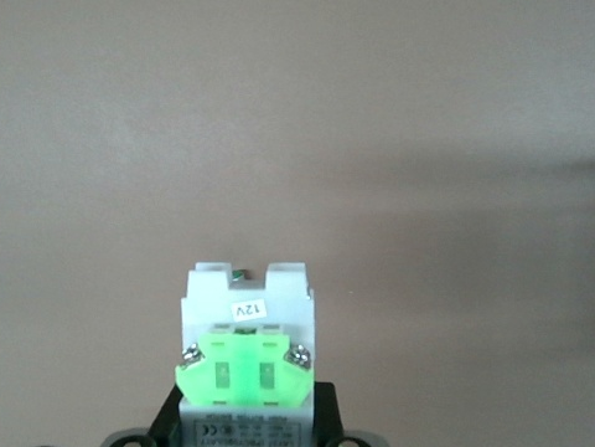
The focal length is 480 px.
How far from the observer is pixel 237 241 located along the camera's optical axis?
1.395ft

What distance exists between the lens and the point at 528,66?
399 mm

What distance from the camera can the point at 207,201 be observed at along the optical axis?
420 millimetres

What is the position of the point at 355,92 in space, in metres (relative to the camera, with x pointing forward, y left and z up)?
(0.405, -0.047, 0.108)

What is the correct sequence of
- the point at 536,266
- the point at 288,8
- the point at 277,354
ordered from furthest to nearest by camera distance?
1. the point at 536,266
2. the point at 288,8
3. the point at 277,354

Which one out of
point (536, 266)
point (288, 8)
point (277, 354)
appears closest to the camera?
point (277, 354)

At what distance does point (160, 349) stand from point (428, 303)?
250 millimetres

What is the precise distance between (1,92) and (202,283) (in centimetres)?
37.8

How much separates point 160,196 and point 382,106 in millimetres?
205

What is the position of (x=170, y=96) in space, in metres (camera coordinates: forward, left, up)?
(0.407, 0.108, 0.107)

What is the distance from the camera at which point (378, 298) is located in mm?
431

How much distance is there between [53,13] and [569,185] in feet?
1.497

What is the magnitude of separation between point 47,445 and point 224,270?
0.444 m

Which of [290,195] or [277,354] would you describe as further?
[290,195]

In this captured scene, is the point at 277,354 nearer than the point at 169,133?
Yes

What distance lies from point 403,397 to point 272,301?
0.356m

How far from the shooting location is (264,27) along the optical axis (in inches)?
15.66

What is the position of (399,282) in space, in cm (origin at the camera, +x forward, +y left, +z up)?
(42.8, -9.1, -5.3)

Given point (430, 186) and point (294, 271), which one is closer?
point (294, 271)

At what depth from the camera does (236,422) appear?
0.130m

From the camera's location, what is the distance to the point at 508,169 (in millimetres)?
412

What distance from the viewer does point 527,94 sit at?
0.403 metres

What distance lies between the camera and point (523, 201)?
41.6 centimetres
